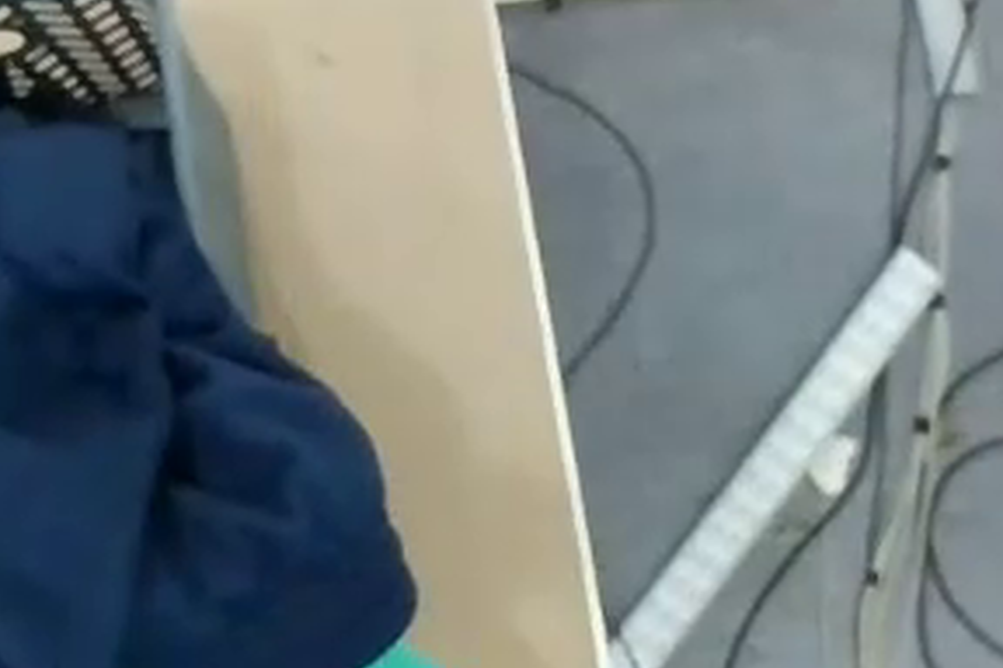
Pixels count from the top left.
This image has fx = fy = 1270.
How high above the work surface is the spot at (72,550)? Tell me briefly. Measured up from the work surface, the spot at (72,550) is at 22.5 cm.
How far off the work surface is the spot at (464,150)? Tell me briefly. Relative to the work surface, the height of the spot at (464,150) is 0.0 cm.
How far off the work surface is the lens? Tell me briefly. The camera is 51.4 cm above the work surface.
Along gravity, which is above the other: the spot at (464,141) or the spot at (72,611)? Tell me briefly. The one that's higher is the spot at (72,611).
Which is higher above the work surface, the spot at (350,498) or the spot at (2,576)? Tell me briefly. The one that's higher is the spot at (2,576).
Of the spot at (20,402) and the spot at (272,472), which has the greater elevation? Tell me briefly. Of the spot at (20,402) and the spot at (272,472), the spot at (20,402) is higher.
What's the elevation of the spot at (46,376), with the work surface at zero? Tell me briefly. Measured up from the work surface, the spot at (46,376) is at 20.2 cm.
